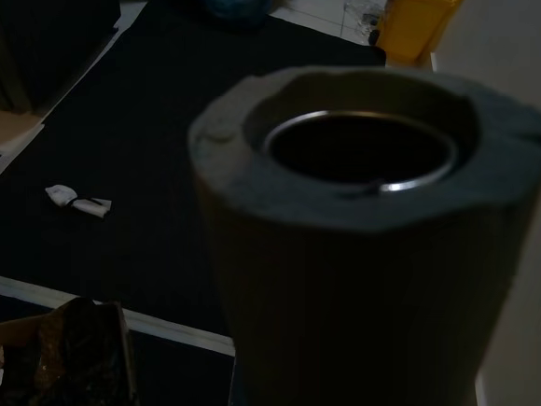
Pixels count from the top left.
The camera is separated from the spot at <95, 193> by 87 centimetres.
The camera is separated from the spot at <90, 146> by 94 centimetres.
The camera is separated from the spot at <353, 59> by 144 centimetres.
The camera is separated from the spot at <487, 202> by 6 centimetres.
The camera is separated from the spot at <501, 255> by 7 centimetres.
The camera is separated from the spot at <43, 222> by 81 centimetres.
